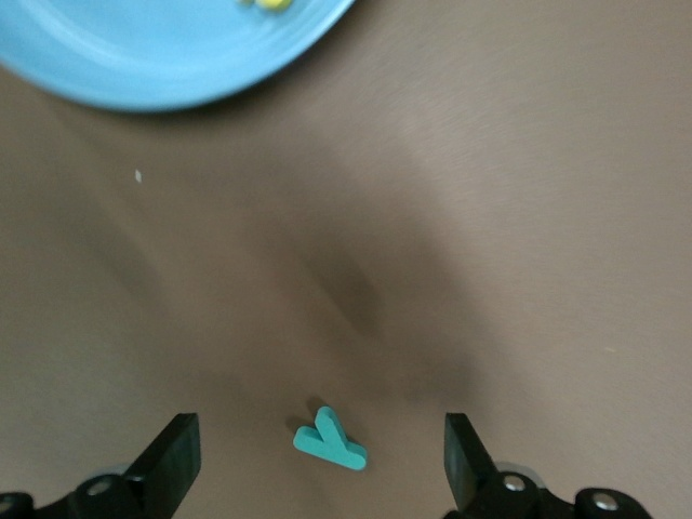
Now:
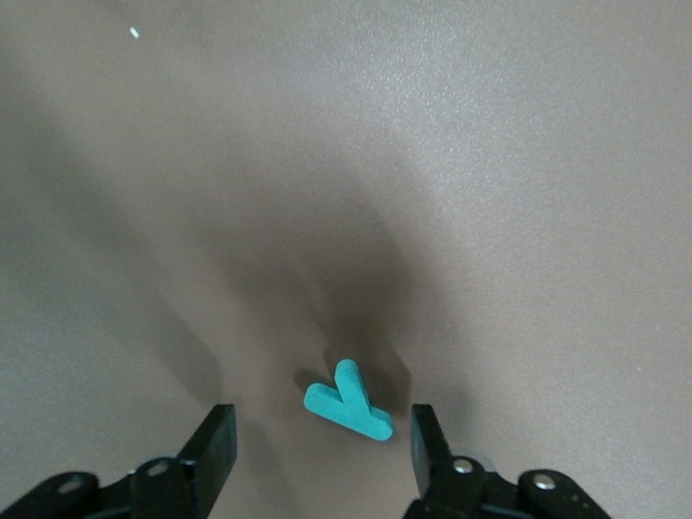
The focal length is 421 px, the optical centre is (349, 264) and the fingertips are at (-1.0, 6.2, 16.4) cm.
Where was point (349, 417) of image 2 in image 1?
[329, 452]
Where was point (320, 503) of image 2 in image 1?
out of view
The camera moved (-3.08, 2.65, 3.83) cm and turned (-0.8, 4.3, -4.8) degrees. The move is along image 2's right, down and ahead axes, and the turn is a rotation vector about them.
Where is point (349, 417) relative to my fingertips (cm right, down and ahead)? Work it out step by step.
In image 1: (329, 452)
Lens distortion: small
Without the rotation = (329, 452) rotated by (0.8, -4.3, 4.8) degrees = (282, 443)
Shift in x = 282 - 349 = -67 px
Pixels from centre = 282 - 349 = -67 px
Depth = (focal length * move right - pixels from centre * move ahead) / shift = (421 * (-3.08) - (-67) * 3.83) / (-67) = (-1296.68 - (-256.61)) / (-67) = -1040.07 / (-67) = 15.5 cm
Right of the camera = (x - centre x) * depth / focal length = (349 - 349) * 15.5 / 421 = 0.0 cm
Down from the camera = (y - centre y) * depth / focal length = (417 - 264) * 15.5 / 421 = 5.6 cm
From the fingertips = (right, down, depth) - fingertips = (0.0, 5.6, 15.5) - (-1.0, 6.2, 16.4) = (1.0, -0.6, -0.9) cm
Between the fingers? yes
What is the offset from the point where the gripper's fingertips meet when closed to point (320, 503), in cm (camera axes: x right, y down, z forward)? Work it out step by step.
In image 1: out of view, so can't triangulate
Estimated depth: about 17.0 cm
Right of the camera: about -1.2 cm
Down from the camera: about 9.8 cm
From the fingertips = (right, down, depth) - fingertips = (-1.2, 9.8, 17.0) - (-1.0, 6.2, 16.4) = (-0.2, 3.6, 0.6) cm
Between the fingers? no
